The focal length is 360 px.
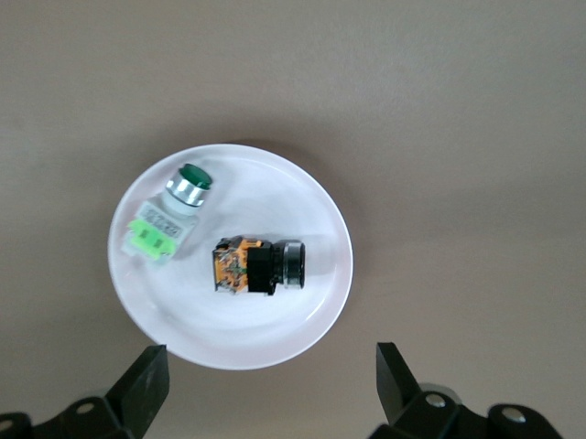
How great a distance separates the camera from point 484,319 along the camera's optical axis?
30.1 cm

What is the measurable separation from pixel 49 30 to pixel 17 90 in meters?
0.049

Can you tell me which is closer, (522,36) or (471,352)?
(522,36)

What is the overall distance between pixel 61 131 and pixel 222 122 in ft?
0.394

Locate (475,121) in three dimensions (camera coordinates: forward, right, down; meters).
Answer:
(0.255, 0.131, -0.072)

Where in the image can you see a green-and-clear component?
[168,220]

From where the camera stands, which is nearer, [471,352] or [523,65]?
[523,65]

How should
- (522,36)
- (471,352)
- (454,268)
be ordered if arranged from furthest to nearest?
(471,352) → (454,268) → (522,36)

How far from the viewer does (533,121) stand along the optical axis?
25.4cm

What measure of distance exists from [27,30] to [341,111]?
22.3 cm

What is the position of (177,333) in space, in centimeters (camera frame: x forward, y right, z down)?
(29.9, -10.0, 9.5)

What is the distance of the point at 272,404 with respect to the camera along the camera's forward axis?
1.080 feet

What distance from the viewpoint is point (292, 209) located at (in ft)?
0.897

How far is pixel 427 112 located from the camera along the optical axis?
253 mm

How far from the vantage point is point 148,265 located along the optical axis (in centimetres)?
28.4

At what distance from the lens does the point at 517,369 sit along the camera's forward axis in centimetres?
31.5

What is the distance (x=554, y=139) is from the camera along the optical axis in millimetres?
258
